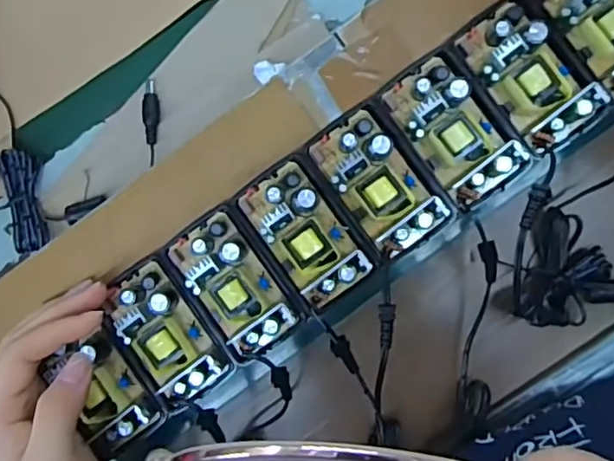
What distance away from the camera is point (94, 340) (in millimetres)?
334

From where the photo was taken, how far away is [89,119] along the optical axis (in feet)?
1.307

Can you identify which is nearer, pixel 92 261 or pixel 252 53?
pixel 92 261

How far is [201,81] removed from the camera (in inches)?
15.29

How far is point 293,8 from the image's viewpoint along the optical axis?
38.8 cm

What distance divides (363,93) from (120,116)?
16.2 cm

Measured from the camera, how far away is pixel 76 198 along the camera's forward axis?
0.388m

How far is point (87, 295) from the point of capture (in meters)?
0.315

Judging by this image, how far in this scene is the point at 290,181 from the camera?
325 mm

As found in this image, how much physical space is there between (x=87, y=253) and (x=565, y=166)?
31.4cm

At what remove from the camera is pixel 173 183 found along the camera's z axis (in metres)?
0.348

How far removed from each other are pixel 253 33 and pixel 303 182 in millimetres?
117

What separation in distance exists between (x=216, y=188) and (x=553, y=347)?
240 millimetres

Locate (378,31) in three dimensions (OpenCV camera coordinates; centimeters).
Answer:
(4.0, -11.2, 33.9)

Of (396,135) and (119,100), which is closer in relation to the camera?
(396,135)

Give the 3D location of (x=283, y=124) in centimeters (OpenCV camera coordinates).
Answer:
(-1.4, -6.1, 34.5)

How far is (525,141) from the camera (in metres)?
0.327

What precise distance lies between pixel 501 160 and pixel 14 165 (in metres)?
0.299

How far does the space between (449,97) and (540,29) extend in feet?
0.186

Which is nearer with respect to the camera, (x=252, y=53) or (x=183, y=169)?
(x=183, y=169)

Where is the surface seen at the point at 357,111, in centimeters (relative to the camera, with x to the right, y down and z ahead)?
(2.8, -6.6, 33.5)
